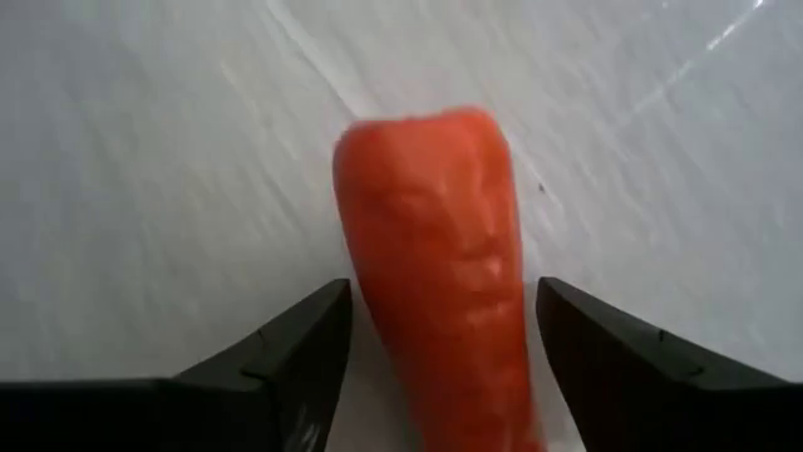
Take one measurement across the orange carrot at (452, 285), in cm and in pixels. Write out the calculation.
Physical size ≈ 3.7 cm
Opposite edges: (364, 299), (521, 276)
Size in the image = √((521 - 364)² + (299 - 276)²) = 159 px
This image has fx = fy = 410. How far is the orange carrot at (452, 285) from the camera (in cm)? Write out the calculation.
Depth = focal length × physical size / size in the image = 410 × 3.7 / 159 = 9.5 cm
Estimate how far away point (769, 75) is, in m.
0.125
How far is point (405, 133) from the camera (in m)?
0.085
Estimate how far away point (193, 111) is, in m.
0.117
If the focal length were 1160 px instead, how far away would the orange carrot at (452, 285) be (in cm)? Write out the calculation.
Depth = focal length × physical size / size in the image = 1160 × 3.7 / 159 = 27.0 cm
